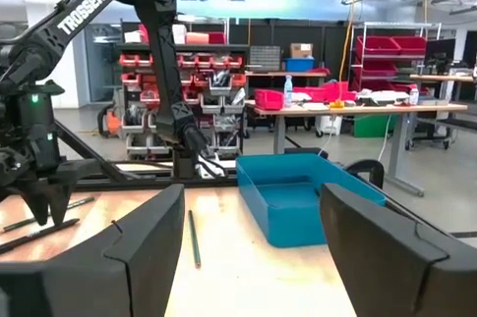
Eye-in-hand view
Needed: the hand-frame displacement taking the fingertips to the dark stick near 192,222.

0.060 meters left; 0.257 meters down; 0.354 meters forward

